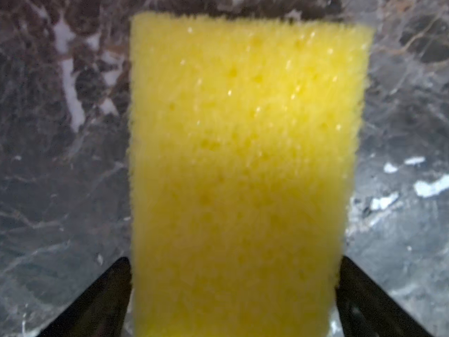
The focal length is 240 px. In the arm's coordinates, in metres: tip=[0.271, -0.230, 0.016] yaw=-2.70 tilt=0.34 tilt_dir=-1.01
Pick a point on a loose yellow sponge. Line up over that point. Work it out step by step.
Loose yellow sponge: pixel (239, 150)
Spot straight below the gripper: (228, 261)
Gap right in the image ≈ 0.004 m
Gap up in the image ≈ 0.048 m
Image right, in the arm's axes = (cos(yaw), sin(yaw)) = (cos(-2.70), sin(-2.70)) = (-0.904, -0.427)
Image up, in the arm's axes = (-sin(yaw), cos(yaw)) = (0.427, -0.904)
Move = gap right × image right + gap up × image up = 0.004 × (-0.904, -0.427) + 0.048 × (0.427, -0.904) = (0.017, -0.045) m
Goal = tip + move = (0.271, -0.230) + (0.017, -0.045) = (0.288, -0.275) m
Length of the move = √(0.017² + (-0.045)²) = 0.048 m
Lined up before moving (within 0.02 m)? 0.048 ≥ 0.02, so no
